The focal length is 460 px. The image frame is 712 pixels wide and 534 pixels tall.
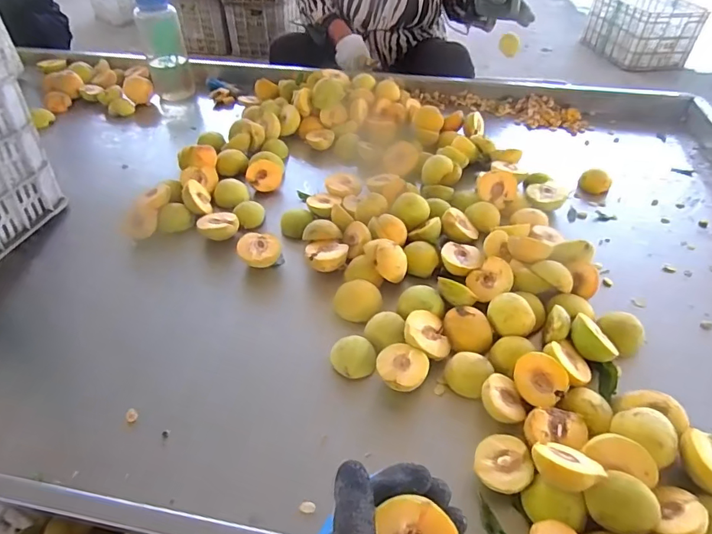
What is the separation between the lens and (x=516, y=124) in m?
1.09

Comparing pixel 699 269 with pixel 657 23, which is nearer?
pixel 699 269

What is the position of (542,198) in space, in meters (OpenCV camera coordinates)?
(0.330, -0.122, 0.817)

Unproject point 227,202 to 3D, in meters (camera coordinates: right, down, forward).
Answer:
(-0.238, -0.119, 0.854)

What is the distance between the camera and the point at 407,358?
56.4cm

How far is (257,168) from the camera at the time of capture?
85.6cm

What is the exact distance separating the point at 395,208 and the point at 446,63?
0.74m

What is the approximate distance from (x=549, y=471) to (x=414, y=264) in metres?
0.34

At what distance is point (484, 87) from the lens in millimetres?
1144

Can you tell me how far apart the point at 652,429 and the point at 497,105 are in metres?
0.86

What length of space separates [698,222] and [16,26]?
2045 millimetres

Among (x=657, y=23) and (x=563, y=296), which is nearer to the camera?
(x=563, y=296)

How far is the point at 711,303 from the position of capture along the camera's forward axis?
675 millimetres

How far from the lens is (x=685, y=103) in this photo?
1.08m

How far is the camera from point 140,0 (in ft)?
3.41

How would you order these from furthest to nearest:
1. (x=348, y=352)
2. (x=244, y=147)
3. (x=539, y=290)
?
(x=244, y=147) > (x=539, y=290) > (x=348, y=352)

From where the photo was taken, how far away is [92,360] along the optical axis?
0.76 meters

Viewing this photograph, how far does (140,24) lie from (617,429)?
1.22 metres

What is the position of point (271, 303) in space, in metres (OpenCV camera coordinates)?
(-0.148, 0.065, 0.804)

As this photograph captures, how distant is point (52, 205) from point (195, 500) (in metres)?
0.55

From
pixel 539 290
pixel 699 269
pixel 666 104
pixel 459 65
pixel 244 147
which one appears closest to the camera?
pixel 539 290

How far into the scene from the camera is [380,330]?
2.048 feet

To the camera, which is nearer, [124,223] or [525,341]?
[525,341]
